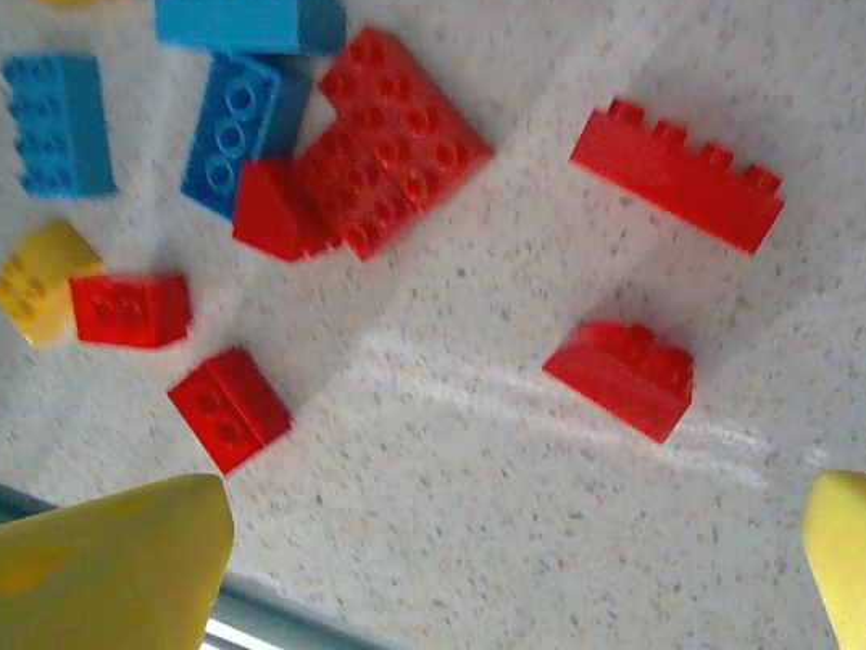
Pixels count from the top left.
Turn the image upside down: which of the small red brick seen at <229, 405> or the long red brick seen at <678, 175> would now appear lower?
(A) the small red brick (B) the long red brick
B
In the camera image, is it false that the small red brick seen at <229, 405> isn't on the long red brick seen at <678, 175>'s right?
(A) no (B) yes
A
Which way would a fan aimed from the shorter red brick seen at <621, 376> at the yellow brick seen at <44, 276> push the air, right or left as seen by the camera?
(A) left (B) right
A
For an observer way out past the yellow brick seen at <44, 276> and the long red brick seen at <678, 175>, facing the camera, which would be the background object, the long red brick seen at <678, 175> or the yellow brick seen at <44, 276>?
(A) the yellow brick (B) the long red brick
B
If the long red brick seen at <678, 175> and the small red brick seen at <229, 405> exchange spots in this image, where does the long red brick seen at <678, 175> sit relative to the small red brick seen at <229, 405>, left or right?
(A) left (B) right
A
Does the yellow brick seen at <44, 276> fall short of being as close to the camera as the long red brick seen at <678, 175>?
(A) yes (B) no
A
